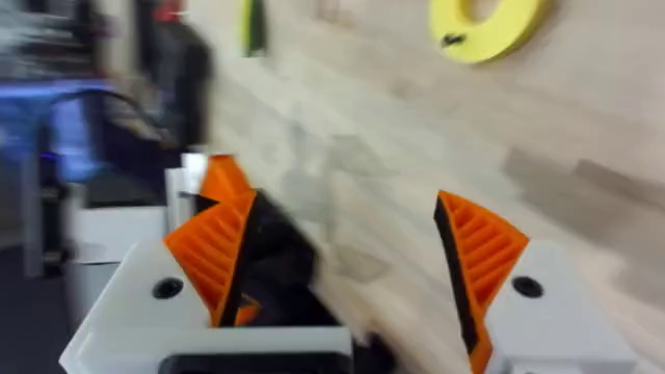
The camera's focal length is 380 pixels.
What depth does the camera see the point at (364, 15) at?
The camera is separated from the point at (364, 15) by 39.9 cm.
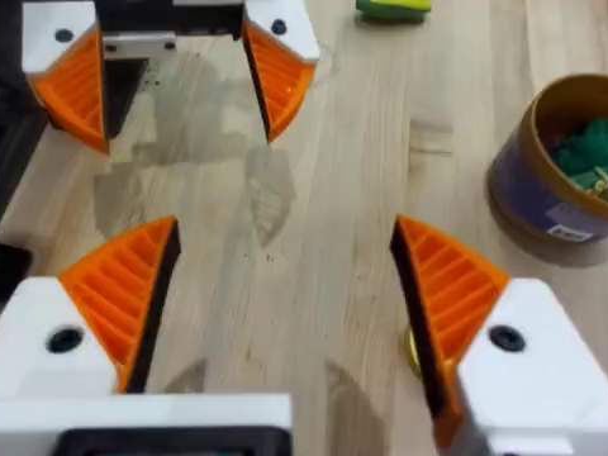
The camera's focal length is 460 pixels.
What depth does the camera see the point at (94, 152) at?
The camera is separated from the point at (94, 152) by 43.9 cm.
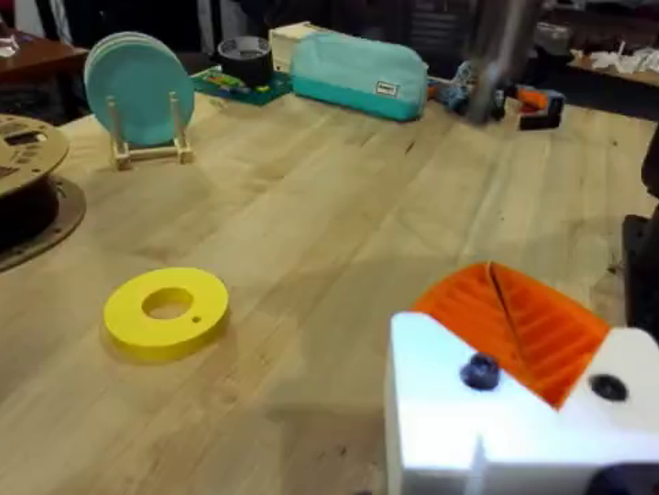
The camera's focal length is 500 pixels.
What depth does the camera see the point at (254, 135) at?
The camera is separated from the point at (254, 135) by 69.9 cm.
